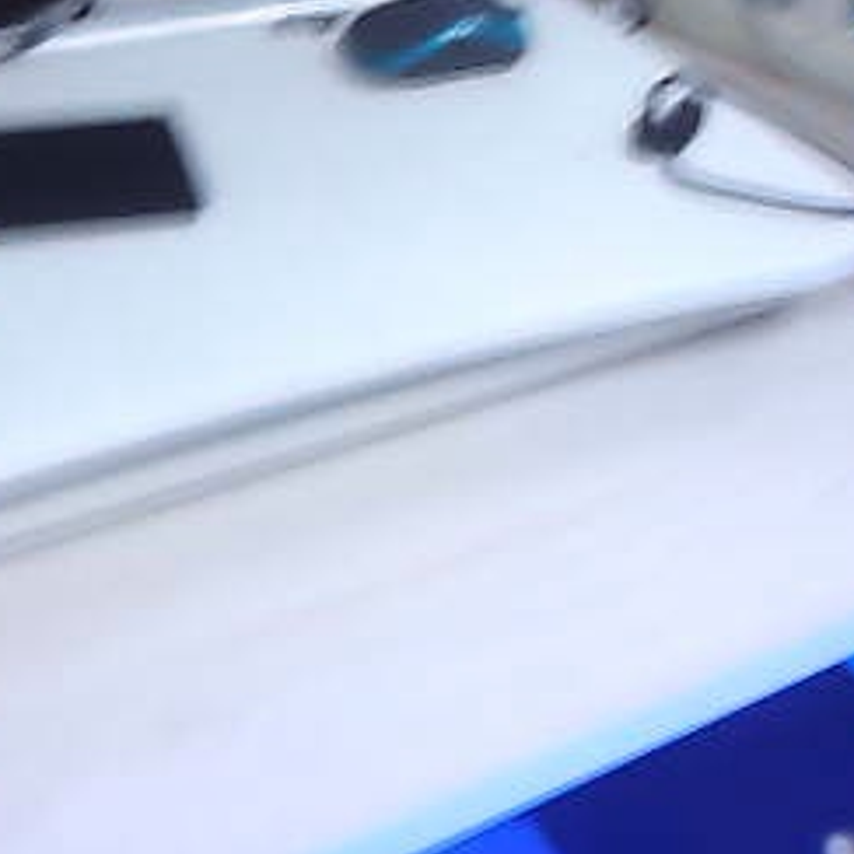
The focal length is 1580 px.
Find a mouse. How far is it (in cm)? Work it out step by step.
Position in the image: (446, 33)
Endpoints: (340, 46), (524, 23)
Size in pixels = √((524 - 340)² + (46 - 23)²) = 185 px
Actual size ≈ 9.5 cm
Distance = focal length × actual size / size in pixels = 1580 × 9.5 / 185 = 81.1 cm
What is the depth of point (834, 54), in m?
0.948
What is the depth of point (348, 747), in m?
0.521
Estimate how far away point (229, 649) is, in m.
0.550
